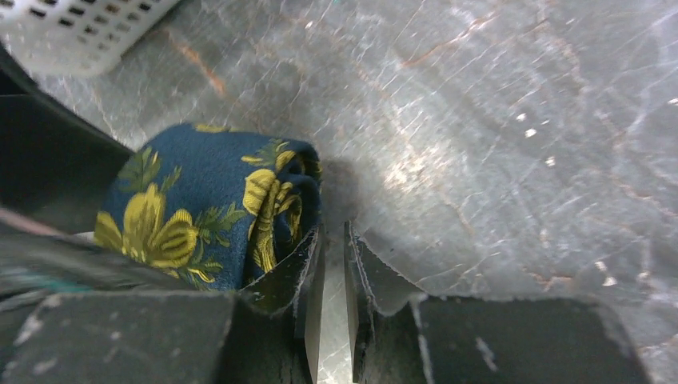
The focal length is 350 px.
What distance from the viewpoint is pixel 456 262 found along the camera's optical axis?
0.471 feet

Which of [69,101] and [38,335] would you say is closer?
[38,335]

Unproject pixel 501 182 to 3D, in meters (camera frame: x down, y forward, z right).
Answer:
(-0.005, 0.139, 0.066)

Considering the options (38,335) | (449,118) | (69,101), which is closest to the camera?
(38,335)

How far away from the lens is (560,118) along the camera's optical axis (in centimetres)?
13.2

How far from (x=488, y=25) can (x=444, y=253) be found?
98mm

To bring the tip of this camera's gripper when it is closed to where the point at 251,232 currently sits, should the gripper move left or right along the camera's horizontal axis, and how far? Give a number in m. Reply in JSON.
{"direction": "left", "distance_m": 0.025}

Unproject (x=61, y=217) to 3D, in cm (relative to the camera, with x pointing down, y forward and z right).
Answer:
(1.0, 14.6, -11.8)

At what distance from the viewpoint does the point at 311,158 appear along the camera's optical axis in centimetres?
13.9

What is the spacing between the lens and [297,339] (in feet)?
0.20

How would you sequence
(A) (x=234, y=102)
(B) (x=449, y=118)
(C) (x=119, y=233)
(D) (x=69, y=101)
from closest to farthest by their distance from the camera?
(C) (x=119, y=233), (B) (x=449, y=118), (A) (x=234, y=102), (D) (x=69, y=101)

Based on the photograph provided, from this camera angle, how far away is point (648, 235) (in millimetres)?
119

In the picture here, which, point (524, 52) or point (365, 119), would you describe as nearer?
point (524, 52)

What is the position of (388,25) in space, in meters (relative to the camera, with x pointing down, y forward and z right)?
(-0.080, 0.164, 0.024)

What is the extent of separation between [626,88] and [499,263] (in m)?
0.08

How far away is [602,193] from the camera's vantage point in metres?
0.12

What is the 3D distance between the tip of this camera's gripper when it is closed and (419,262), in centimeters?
4.0

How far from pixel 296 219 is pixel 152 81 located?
0.549 ft

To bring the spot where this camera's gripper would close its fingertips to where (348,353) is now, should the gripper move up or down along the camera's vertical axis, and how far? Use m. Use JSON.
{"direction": "down", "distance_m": 0.057}

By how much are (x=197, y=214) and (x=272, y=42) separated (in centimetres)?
12.0

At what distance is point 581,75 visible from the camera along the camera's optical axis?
13.1 centimetres

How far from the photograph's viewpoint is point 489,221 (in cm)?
14.0

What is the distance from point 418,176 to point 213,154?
0.09 m

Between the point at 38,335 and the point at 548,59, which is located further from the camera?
the point at 548,59

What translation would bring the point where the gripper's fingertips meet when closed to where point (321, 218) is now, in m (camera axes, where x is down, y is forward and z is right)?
(-0.005, 0.006, -0.006)

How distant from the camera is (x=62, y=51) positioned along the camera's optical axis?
0.20 metres

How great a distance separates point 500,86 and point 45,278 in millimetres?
158
